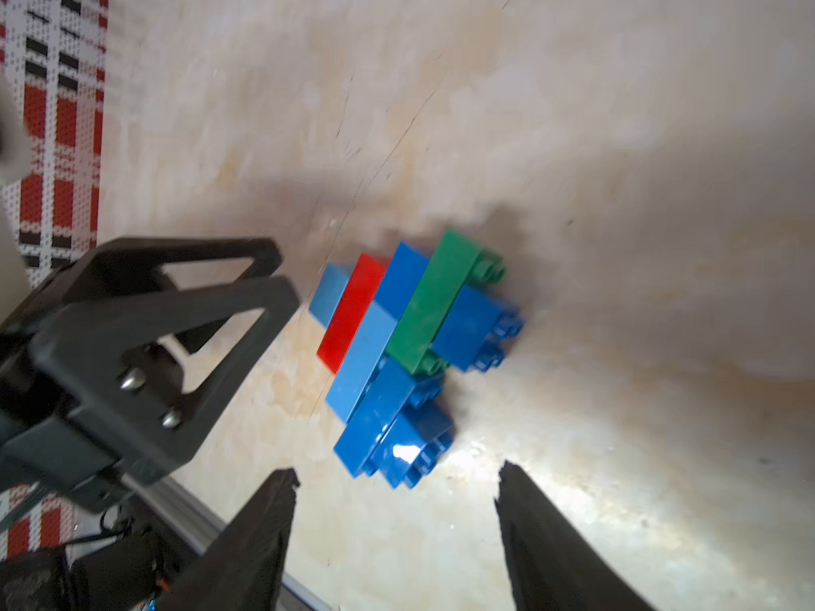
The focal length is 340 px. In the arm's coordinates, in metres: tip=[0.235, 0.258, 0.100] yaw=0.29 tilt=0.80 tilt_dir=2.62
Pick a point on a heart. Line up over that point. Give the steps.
Heart: at (402, 349)
Going straight down, the gripper lands at: (501, 424)
Gap right in the picture ≈ -0.039 m
Gap up in the picture ≈ 0.035 m
Picture right, in the arm's axes = (cos(yaw), sin(yaw)) = (cos(0.29), sin(0.29)) = (0.958, 0.286)
Picture up, in the arm's axes = (-sin(yaw), cos(yaw)) = (-0.286, 0.958)
Move = gap right * picture right + gap up * picture up = -0.039 * (0.958, 0.286) + 0.035 * (-0.286, 0.958) = (-0.047, 0.022) m
Goal = tip + move = (0.235, 0.258) + (-0.047, 0.022) = (0.188, 0.280) m
Length of the move = sqrt((-0.047)^2 + 0.022^2) = 0.052 m
Already lined up (within 0.02 m)? 0.052 >= 0.02, so no
